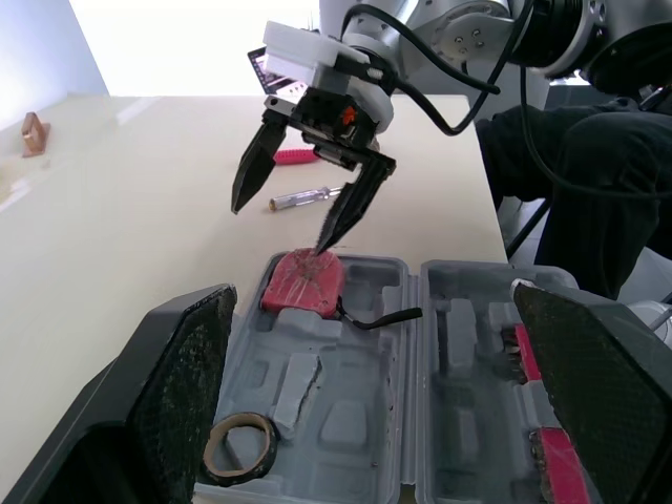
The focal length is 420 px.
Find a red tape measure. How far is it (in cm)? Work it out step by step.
Location: (305, 284)
Endpoints: (272, 277), (342, 285)
Span in pixels = √((342 - 272)² + (285 - 277)²) = 70 px
Actual span ≈ 5.7 cm
Distance = focal length · actual span / span in pixels = 420 · 5.7 / 70 = 34.2 cm
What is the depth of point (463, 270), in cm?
32.9
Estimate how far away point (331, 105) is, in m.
0.270
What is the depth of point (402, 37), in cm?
28.8
